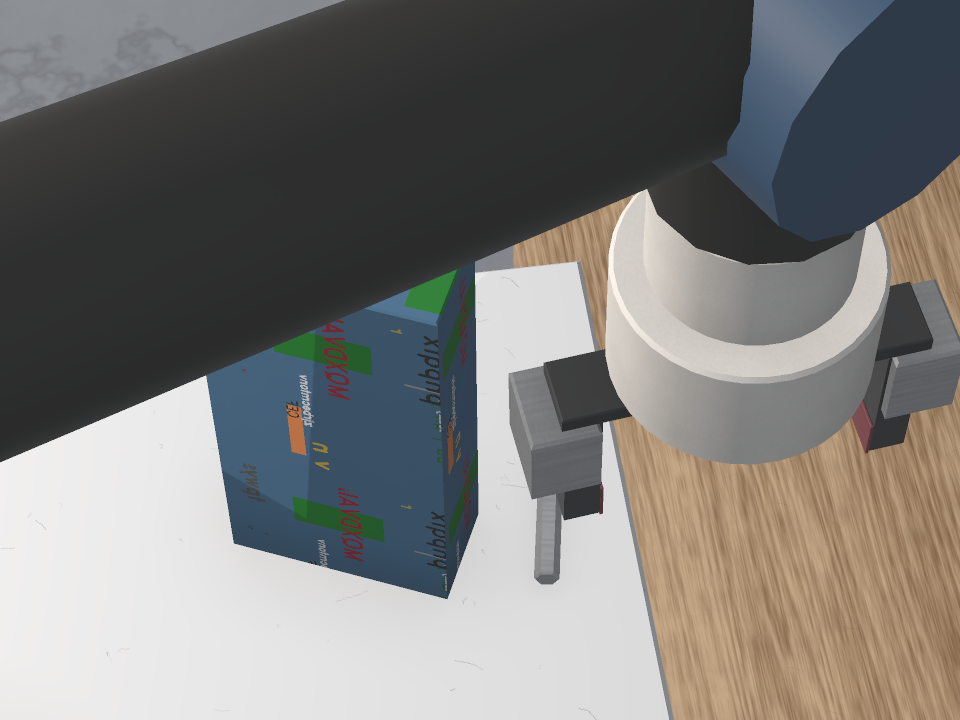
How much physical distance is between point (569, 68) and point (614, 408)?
0.207m

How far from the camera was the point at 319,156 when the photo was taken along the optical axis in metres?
0.490

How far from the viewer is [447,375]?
2.753ft

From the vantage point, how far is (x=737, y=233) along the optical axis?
0.617m

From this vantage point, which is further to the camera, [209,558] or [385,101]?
[209,558]

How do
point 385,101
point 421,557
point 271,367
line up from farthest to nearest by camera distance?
point 421,557 > point 271,367 > point 385,101

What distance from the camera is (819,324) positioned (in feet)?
2.177

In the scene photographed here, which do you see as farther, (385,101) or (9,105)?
(9,105)

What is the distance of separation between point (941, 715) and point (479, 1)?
151.1 centimetres

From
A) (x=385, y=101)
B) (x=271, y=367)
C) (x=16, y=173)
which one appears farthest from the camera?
(x=271, y=367)

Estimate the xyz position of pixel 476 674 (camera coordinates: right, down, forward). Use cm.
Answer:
(-0.1, 11.7, 92.4)

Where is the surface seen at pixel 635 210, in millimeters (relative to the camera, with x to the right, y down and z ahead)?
(43, -42, 690)

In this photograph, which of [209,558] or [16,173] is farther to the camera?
[209,558]

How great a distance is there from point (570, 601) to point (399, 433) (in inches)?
4.81

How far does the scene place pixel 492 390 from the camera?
100.1 cm

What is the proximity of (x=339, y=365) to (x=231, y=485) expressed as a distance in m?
0.106

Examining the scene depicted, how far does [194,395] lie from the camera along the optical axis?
1.001m

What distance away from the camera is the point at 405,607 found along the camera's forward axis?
942 mm

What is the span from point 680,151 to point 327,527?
41.0 centimetres

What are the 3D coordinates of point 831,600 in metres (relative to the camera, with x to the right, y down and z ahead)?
(0.284, 0.194, 2.006)

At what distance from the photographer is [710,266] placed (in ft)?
2.090

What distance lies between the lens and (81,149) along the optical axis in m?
0.476

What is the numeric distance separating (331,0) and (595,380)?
595 mm
